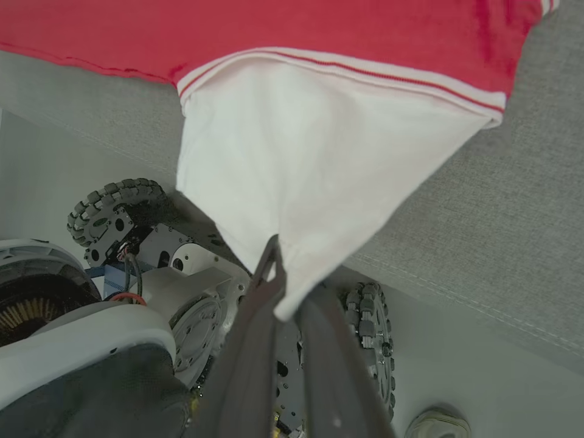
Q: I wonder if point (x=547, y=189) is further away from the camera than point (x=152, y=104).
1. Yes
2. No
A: 2
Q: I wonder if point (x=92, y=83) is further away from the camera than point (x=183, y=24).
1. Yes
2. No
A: 1
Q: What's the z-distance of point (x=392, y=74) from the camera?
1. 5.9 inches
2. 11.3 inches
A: 1
